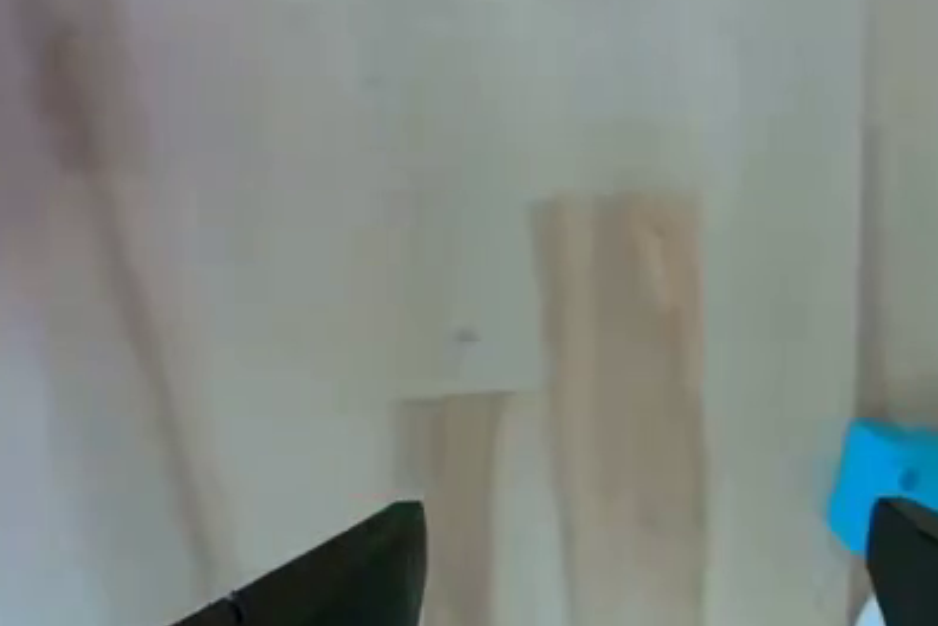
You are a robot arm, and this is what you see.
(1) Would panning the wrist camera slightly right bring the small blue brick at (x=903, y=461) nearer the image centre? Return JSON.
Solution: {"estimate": "yes"}
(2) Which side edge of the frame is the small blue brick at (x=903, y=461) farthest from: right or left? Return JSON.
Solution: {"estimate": "left"}
